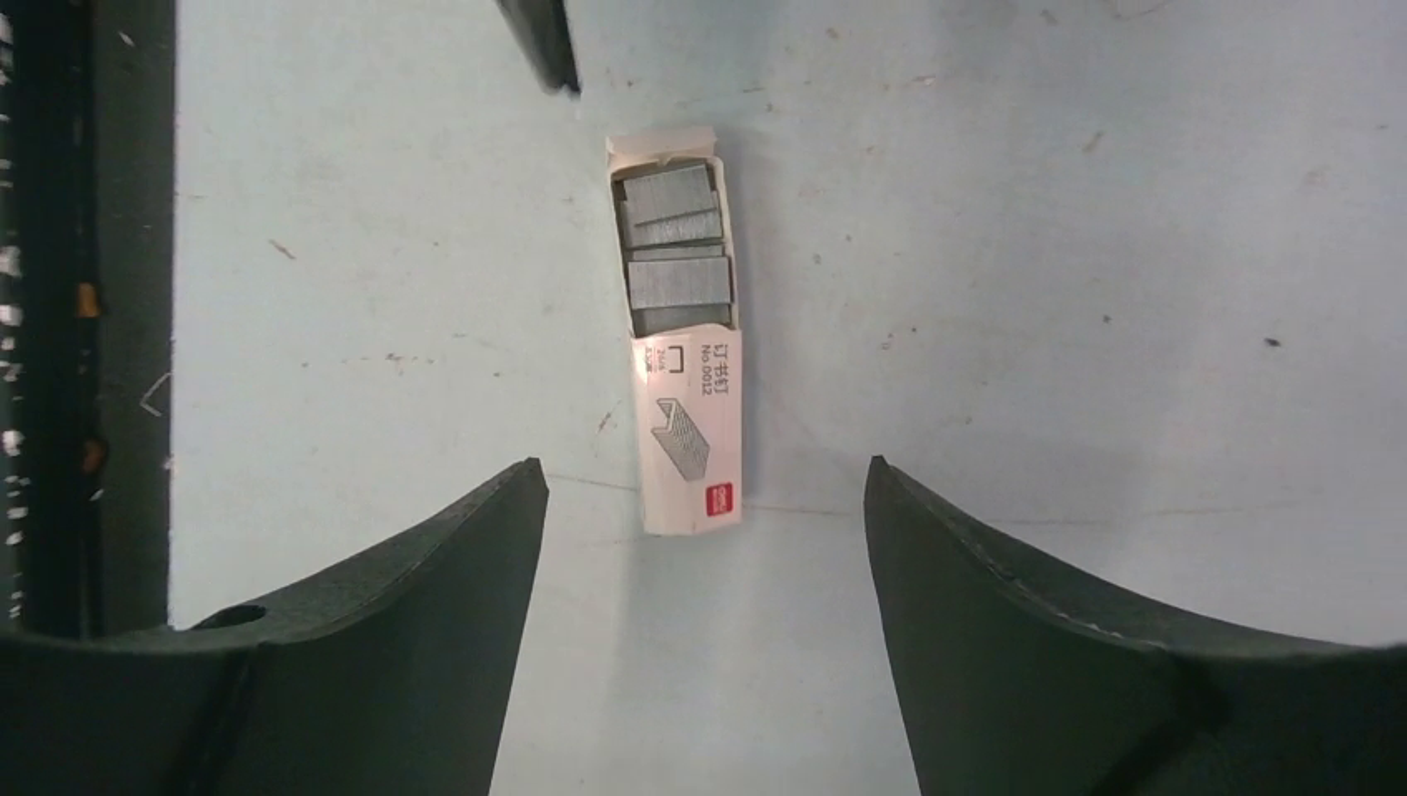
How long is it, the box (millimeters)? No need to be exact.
106 mm
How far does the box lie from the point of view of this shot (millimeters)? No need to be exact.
185 mm
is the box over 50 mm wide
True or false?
false
